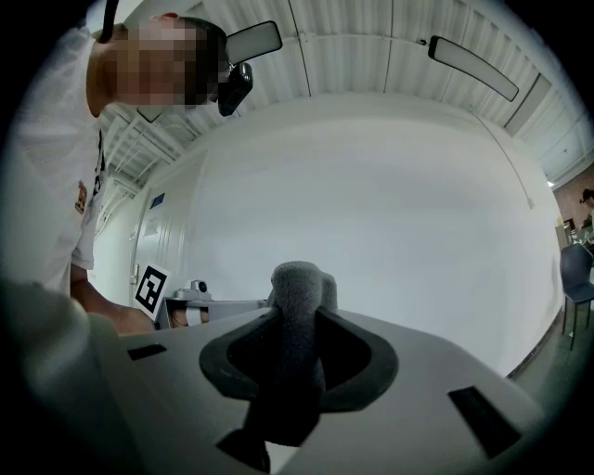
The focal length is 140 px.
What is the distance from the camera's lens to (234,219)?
714mm

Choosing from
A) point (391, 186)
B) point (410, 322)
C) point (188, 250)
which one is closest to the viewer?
point (410, 322)

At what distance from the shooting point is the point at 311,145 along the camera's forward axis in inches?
29.70

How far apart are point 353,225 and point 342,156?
41.2 cm

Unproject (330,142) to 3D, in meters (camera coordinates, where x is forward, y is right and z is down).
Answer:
(0.737, 0.192, -0.566)

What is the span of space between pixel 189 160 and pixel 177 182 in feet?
0.82

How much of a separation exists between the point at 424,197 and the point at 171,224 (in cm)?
162.5

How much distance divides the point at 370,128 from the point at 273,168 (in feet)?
2.29

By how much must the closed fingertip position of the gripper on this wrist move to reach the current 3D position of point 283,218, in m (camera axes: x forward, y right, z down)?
(0.552, -0.065, -0.140)

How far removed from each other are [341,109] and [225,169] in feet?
3.22

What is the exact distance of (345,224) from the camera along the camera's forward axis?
1.958 feet

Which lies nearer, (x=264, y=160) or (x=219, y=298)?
(x=219, y=298)

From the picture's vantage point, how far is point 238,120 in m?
1.04

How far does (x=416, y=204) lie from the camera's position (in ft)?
1.82

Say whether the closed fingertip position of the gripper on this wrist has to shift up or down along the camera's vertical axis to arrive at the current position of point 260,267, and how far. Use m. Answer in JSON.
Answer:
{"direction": "down", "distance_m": 0.088}

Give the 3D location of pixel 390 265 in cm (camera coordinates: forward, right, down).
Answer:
(51.8, 38.1, 12.1)

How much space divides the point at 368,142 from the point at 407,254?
26.45 inches

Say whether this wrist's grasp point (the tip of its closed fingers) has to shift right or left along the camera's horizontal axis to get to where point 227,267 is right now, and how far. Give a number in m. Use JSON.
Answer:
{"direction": "left", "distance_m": 0.347}

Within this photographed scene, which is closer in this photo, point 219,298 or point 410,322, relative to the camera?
point 410,322

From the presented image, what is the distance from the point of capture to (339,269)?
555mm

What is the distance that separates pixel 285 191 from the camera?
0.70 metres

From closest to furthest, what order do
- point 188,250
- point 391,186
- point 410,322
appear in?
point 410,322 < point 391,186 < point 188,250

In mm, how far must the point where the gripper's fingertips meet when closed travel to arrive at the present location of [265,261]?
536

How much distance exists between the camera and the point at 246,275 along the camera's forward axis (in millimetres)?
620

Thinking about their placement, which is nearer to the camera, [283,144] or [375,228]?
[375,228]

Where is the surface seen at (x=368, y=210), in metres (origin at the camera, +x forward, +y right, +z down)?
(0.593, 0.319, -0.121)

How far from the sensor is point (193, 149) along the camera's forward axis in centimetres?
107.1
